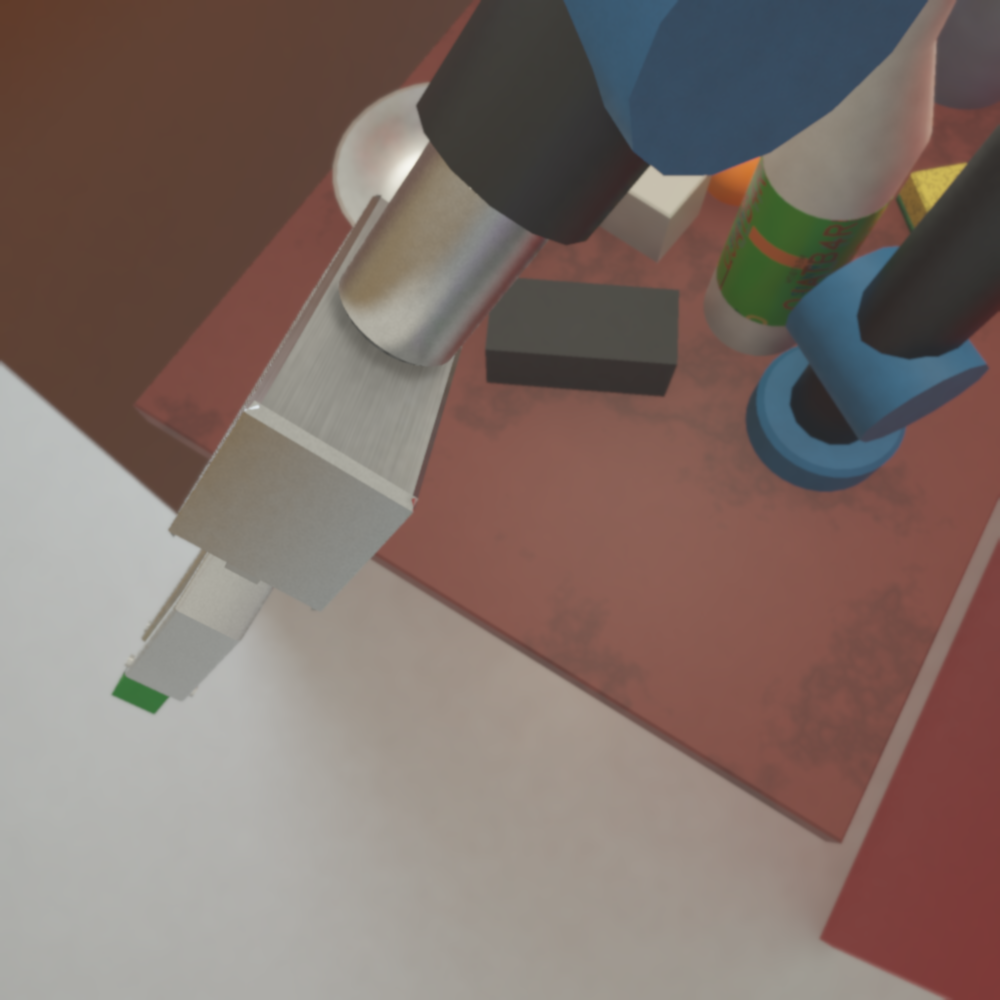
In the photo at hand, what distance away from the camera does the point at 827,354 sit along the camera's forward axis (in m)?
0.469

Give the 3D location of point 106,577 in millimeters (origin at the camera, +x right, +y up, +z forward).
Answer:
(-621, -122, 1343)

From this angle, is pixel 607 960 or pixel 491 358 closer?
pixel 491 358

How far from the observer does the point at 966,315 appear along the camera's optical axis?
1.316 feet

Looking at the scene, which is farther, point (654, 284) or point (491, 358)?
point (654, 284)

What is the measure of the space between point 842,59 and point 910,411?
1.047 feet

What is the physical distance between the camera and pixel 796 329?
0.485m

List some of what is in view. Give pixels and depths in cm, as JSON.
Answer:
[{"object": "block", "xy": [584, 337], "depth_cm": 55.3}]

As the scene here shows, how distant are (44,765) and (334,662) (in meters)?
0.443

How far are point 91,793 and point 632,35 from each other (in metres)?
1.343

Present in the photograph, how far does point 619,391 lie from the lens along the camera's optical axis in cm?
58.9

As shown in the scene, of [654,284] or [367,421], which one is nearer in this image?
[367,421]

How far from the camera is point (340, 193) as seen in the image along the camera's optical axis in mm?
595

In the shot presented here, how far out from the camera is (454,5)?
1.083 metres

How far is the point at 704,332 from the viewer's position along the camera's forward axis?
60.7 cm

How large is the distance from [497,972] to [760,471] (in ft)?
2.960

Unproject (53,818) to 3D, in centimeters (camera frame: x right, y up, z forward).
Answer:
(-64.3, -45.9, 122.6)

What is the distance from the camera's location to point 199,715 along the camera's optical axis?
4.174 feet
